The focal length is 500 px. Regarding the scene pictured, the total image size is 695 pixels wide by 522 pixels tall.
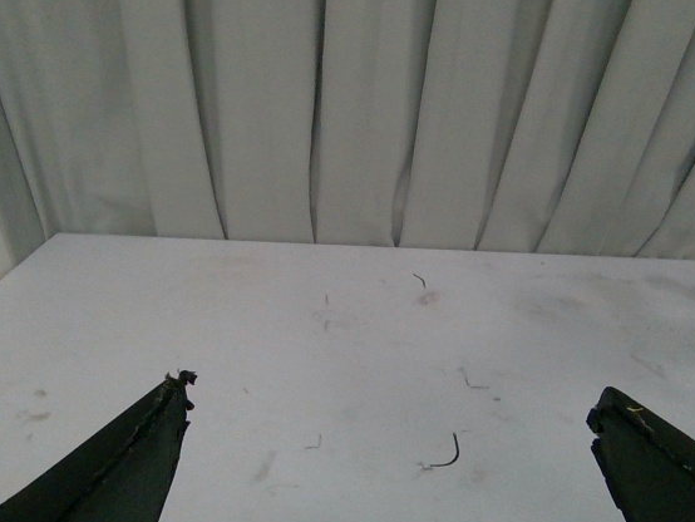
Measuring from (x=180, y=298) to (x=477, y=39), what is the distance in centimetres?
43.9

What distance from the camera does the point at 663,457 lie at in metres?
0.080

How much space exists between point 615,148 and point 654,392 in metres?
0.288

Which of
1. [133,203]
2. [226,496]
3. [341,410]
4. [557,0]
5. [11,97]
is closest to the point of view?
[226,496]

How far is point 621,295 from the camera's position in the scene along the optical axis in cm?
63.4

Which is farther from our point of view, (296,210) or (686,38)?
(296,210)

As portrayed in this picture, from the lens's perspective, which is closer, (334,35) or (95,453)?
(95,453)

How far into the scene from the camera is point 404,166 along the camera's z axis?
25.20 inches

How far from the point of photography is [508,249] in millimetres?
715

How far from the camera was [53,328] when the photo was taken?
1.730 ft

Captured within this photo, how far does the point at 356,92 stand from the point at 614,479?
0.542 m

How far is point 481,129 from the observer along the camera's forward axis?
60.0cm

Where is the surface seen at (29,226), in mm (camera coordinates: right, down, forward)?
(-422, -46, 655)

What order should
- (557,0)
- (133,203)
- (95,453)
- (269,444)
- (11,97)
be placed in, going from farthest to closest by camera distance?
(133,203)
(11,97)
(557,0)
(269,444)
(95,453)

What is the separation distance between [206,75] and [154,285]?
25.4 centimetres

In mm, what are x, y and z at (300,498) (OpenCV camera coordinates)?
(-35, 176, 363)

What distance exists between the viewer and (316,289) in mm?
613

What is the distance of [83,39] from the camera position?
0.555 meters

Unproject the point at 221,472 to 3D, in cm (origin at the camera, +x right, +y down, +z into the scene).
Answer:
(-9.7, 16.3, 37.8)

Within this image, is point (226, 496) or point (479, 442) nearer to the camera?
point (226, 496)

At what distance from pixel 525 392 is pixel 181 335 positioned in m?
0.353

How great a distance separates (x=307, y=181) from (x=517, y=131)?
0.264 meters

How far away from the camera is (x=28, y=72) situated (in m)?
0.573
